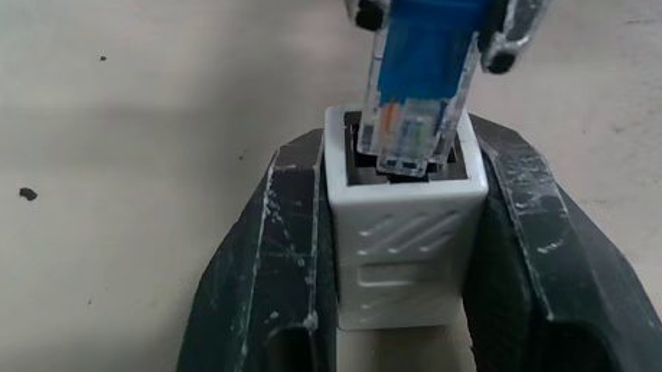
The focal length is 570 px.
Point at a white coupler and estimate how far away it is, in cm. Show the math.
Pixel: (400, 245)
Edge pixels: (333, 220), (480, 211)
Apparent size = sqrt((480 - 333)^2 + (220 - 211)^2) = 147 px
Physical size: about 1.9 cm
Distance from the camera = focal length * physical size / apparent size = 570 * 1.9 / 147 = 7.4 cm
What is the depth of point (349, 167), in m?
0.078
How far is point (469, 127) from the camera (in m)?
0.080
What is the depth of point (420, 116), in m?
0.070
